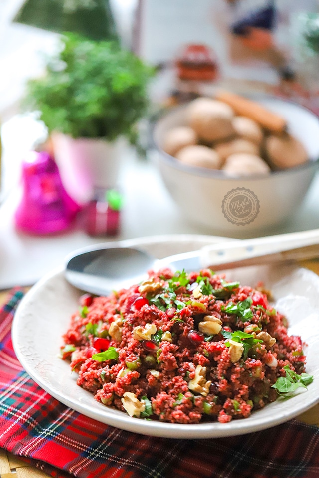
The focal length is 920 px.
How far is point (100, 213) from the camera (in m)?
0.915
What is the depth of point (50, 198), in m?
0.919
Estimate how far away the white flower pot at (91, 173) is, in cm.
94.3
